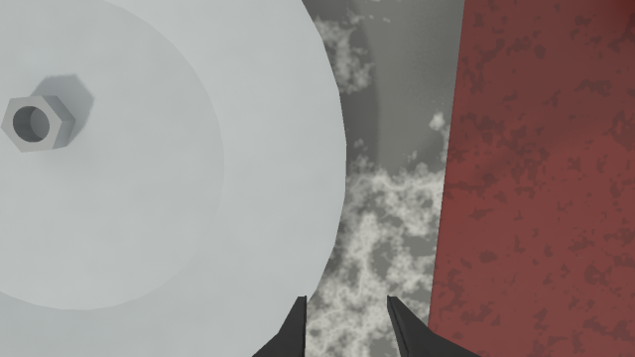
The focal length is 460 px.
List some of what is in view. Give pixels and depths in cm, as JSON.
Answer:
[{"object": "plate", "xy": [166, 176], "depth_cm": 17.8}, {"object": "nut", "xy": [23, 127], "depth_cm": 17.0}]

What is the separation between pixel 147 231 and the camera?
0.598ft

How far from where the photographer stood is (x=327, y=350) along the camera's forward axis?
0.643 ft

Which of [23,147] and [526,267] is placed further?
[526,267]

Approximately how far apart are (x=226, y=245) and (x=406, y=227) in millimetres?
72

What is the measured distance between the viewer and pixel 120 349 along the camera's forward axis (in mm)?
185

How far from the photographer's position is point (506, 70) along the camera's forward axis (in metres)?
0.177

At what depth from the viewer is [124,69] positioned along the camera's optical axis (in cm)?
17.1

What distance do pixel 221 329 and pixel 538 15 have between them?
6.71 inches

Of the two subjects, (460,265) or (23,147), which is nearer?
(23,147)

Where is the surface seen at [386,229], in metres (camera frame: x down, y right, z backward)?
(0.021, 0.028, -0.187)

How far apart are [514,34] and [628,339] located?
0.139m

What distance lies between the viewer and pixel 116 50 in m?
0.170

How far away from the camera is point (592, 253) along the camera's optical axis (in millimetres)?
191

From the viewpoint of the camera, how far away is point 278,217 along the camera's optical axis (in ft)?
0.569

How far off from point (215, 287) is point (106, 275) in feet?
0.148

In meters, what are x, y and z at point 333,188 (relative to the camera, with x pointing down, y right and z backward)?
(0.004, 0.006, -0.167)
